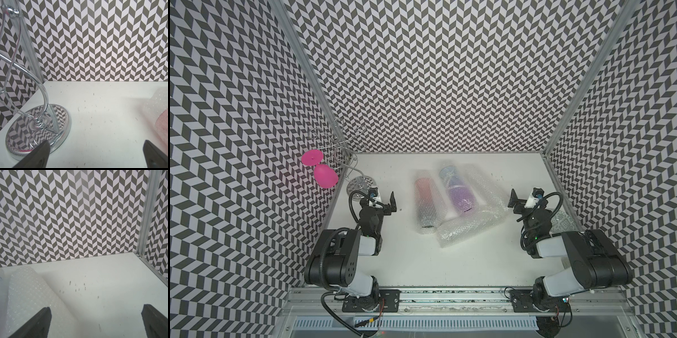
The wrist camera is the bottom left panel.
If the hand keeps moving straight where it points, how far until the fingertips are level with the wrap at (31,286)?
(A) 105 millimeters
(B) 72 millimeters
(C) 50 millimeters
A
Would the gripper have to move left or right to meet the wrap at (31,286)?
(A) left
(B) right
A
